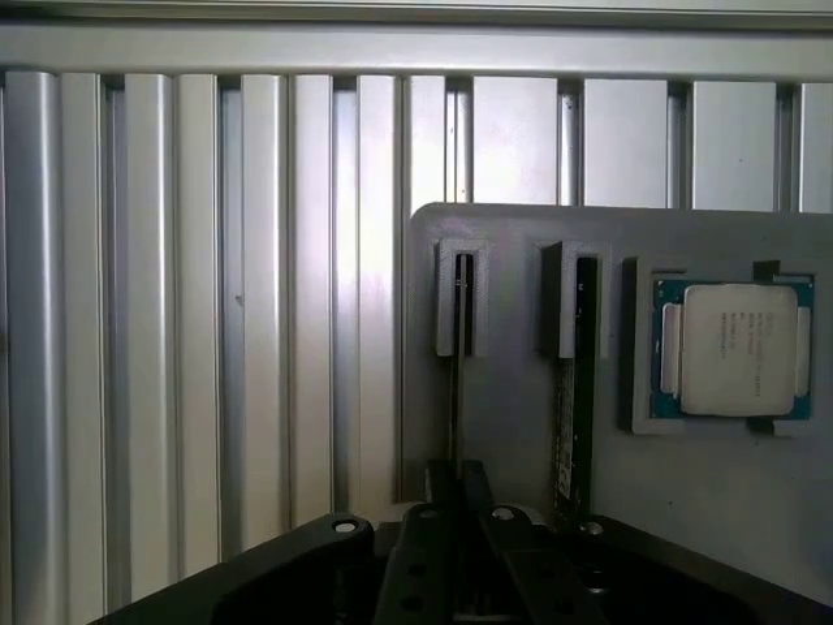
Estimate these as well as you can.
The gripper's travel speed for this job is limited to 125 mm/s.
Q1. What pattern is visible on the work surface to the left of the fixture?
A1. The surface has parallel ridges and grooves running from the top to the bottom of the image.

Q2. Does the processor chip at column 736, row 345 measure less than 9 centimetres from side to side?
A2. Yes

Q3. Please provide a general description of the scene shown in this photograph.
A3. A grey fixture plate rests on a metal work surface and holds a processor chip and thin, upright boards in slotted holders. A black gripper reaches in from the bottom edge, with its fingers closed around one of the thin boards.

Q4. The ram at column 454, row 379 is how far from the camera? Tell me briefly.
A4. About 16.7 centimetres from the camera.

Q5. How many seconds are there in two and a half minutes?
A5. 150 seconds

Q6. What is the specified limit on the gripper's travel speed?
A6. 125 mm/s

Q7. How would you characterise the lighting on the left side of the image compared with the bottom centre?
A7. Brighter on the left, with reflective highlights

